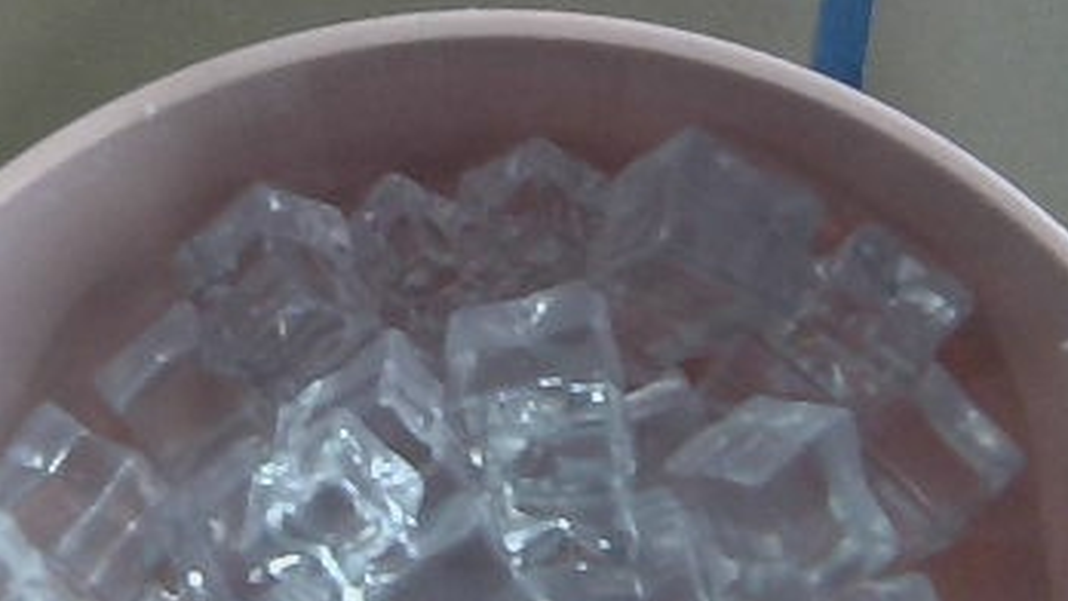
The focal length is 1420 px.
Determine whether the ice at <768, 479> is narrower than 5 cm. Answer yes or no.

yes

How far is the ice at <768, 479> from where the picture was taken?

about 206 mm

